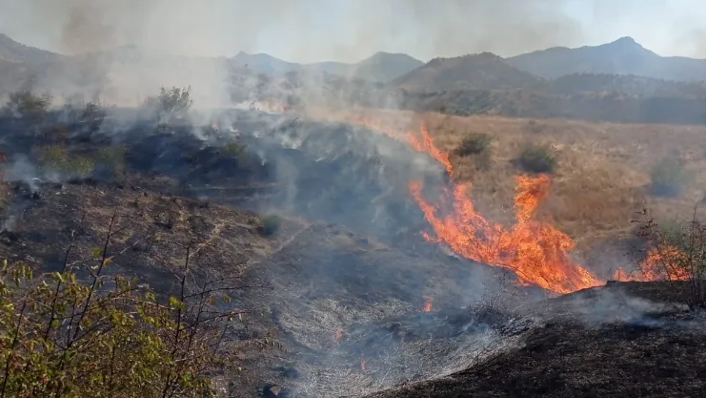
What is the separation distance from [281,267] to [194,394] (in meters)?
18.9

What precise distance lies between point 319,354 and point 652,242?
54.9 ft

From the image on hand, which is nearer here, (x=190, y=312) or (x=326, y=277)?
(x=190, y=312)

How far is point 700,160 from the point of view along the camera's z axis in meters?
42.7

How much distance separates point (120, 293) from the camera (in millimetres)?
3899

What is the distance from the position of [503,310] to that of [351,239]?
1197 centimetres

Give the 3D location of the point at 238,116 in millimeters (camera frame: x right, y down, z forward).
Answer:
(-8868, -6362, 44810)

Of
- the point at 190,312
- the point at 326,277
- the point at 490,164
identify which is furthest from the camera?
the point at 490,164

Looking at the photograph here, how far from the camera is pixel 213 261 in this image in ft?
75.8

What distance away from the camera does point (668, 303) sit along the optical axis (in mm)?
13448

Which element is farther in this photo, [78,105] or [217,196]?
[78,105]

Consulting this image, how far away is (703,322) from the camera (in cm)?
1195

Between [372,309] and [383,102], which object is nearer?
[372,309]

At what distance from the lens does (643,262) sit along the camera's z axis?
24.3 meters

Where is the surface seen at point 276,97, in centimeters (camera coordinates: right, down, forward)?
(-740, -984, 5608)

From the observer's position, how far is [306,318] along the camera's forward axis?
19.9 metres

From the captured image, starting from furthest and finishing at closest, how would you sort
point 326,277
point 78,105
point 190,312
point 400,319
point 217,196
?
1. point 78,105
2. point 217,196
3. point 326,277
4. point 400,319
5. point 190,312

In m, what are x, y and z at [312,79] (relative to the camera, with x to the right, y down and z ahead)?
(-5.44, -16.33, 78.72)

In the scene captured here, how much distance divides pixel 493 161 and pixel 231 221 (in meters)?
19.5

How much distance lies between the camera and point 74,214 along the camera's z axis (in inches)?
926

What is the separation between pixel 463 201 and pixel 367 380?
1782 centimetres

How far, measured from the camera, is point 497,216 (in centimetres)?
3040

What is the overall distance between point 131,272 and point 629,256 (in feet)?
70.8
